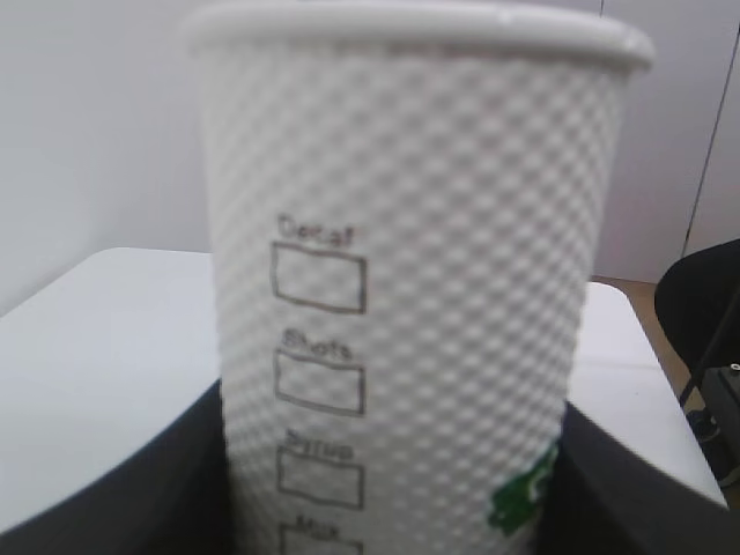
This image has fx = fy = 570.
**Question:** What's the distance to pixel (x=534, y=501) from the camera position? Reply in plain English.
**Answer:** It's roughly 3.2 inches from the lens.

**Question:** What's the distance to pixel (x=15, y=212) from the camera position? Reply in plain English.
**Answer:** It's roughly 21.2 inches from the lens.

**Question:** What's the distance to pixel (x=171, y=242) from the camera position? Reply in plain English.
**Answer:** It's roughly 30.5 inches from the lens.

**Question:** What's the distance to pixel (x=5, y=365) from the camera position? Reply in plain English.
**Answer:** It's roughly 17.9 inches from the lens.

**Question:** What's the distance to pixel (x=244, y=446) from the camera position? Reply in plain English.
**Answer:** It's roughly 3.3 inches from the lens.

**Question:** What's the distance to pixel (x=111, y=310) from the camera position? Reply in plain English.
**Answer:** It's roughly 21.2 inches from the lens.

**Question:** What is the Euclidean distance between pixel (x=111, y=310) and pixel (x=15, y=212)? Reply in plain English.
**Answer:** Straight line: 5.1 inches.

